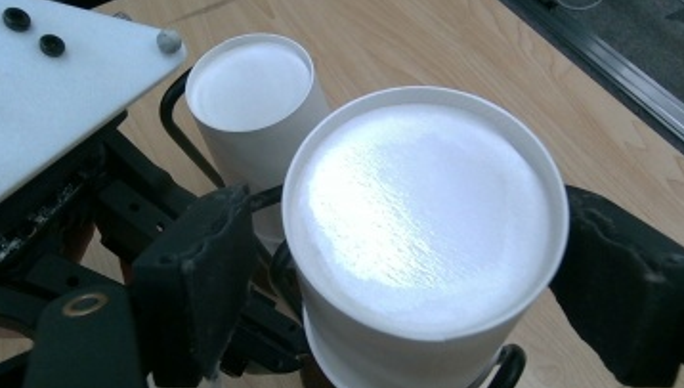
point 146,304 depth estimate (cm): 6.6
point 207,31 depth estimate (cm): 41.3
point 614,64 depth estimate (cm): 108.9
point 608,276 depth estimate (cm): 7.2
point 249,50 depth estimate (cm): 18.5
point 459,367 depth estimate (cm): 8.7
